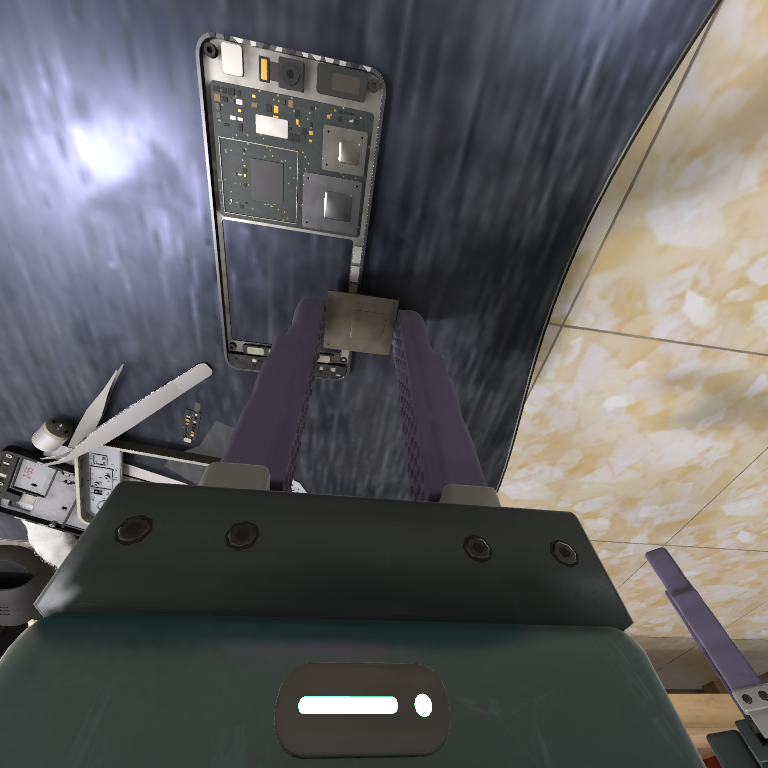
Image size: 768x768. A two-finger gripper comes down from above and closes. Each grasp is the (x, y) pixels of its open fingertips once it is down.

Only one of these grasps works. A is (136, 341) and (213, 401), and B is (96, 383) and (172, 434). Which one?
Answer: B

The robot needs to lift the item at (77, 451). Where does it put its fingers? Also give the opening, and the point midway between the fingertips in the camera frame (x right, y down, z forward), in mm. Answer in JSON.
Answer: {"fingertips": [[106, 393], [155, 430]], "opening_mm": 33, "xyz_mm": [-147, 17, 213]}

